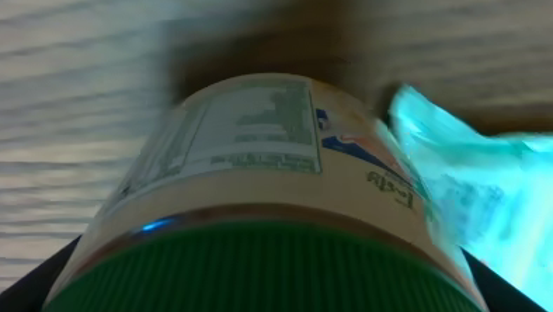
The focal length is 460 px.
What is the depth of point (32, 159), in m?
0.14
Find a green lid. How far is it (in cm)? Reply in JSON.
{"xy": [257, 281], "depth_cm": 5.5}
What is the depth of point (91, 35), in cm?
12.9
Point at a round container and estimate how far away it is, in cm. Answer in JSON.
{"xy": [264, 239], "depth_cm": 5.9}
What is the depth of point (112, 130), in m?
0.14
